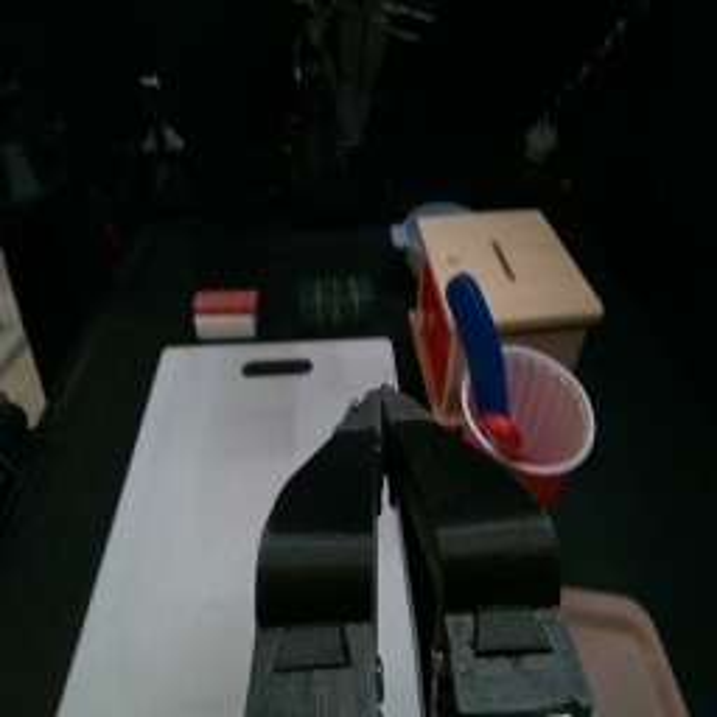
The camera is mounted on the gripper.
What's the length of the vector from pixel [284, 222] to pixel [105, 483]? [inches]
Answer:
Around 17.0in
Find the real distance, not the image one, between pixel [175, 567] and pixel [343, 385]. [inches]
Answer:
Around 8.8in
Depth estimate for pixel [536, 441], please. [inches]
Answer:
Around 15.4in
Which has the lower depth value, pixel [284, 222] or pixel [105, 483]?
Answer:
Pixel [105, 483]
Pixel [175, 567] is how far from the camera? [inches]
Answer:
Around 14.7in
